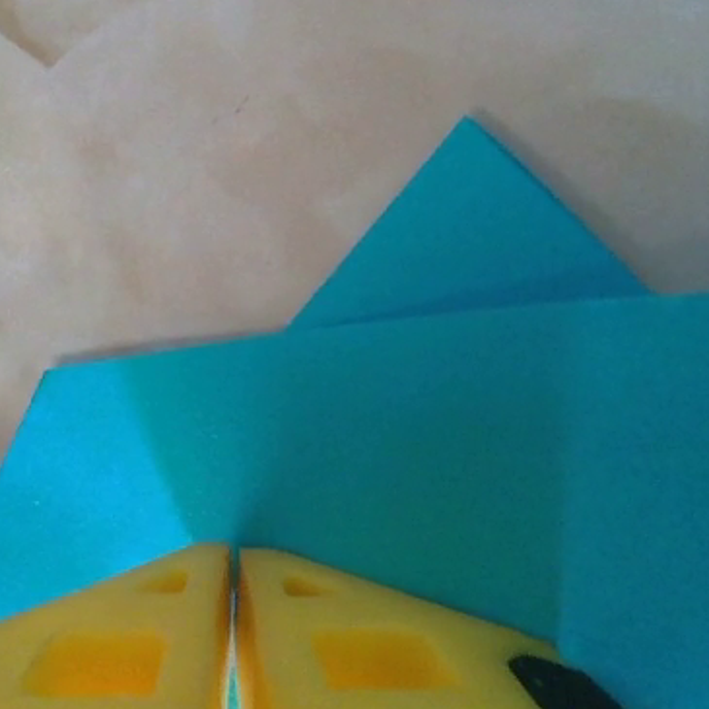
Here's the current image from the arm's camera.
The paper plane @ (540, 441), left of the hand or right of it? right
